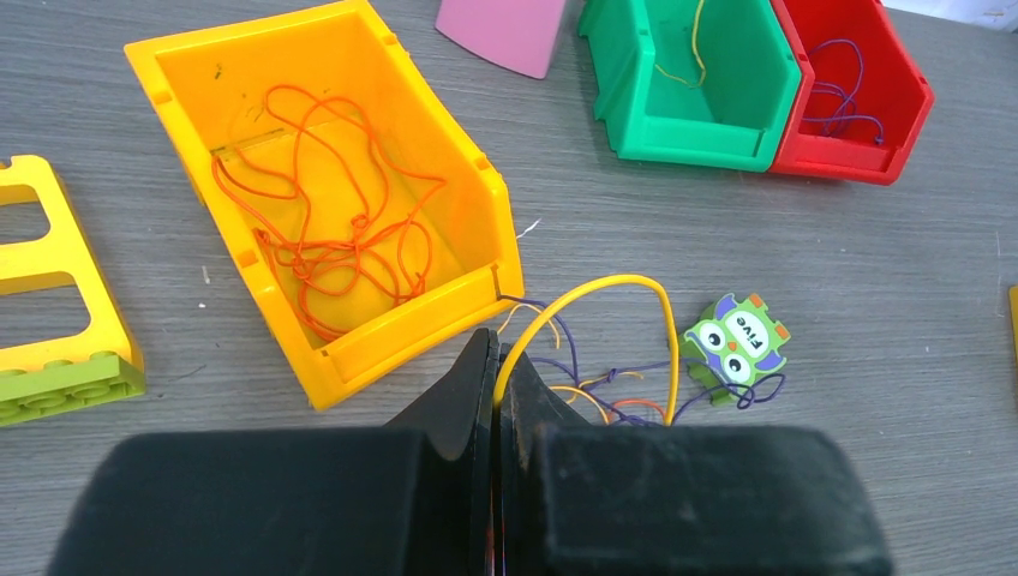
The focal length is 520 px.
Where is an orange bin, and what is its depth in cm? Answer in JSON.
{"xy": [305, 77], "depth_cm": 28.6}
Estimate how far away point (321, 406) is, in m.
0.23
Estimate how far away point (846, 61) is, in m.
0.44
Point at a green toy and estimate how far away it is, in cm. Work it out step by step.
Location: (732, 341)
Edges: (705, 312), (760, 378)
Span in pixels = √((760 − 705)² + (378 − 312)²) = 86 px
True span ≈ 5.0 cm
Depth = focal length × true span ÷ span in pixels = 520 × 5.0 ÷ 86 = 30.2 cm
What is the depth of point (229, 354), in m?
0.26
